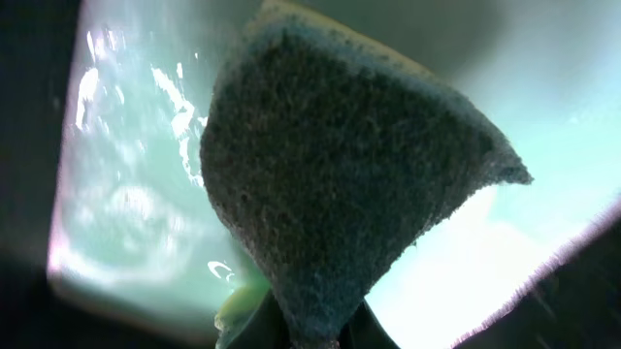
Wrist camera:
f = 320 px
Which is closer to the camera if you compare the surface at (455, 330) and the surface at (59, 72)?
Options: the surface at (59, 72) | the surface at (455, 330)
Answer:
the surface at (59, 72)
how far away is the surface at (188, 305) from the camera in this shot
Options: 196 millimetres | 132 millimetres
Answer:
132 millimetres
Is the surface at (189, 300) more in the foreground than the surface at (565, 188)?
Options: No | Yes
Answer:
No
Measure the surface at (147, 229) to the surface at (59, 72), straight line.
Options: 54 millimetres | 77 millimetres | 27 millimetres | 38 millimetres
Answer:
54 millimetres
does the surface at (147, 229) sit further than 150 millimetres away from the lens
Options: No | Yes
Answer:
No
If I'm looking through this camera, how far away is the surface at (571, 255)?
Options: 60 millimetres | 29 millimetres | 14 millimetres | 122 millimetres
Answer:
122 millimetres
